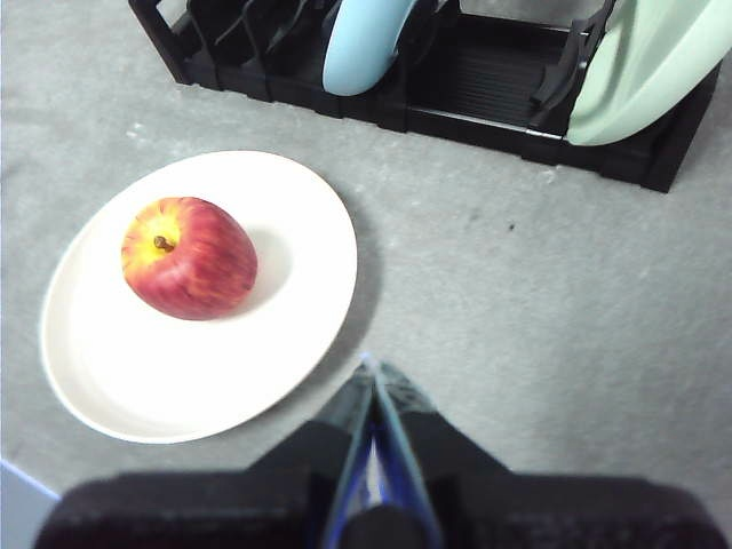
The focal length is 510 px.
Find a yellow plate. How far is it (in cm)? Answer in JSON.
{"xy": [276, 332], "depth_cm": 31.7}
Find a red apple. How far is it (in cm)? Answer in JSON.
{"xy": [189, 257], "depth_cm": 27.8}
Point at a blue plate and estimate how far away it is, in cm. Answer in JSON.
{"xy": [360, 47], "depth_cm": 29.0}
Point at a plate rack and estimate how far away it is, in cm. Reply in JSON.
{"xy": [480, 93], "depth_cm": 38.6}
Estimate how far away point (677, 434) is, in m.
0.256
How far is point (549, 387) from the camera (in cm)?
27.7
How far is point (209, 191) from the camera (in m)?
0.370
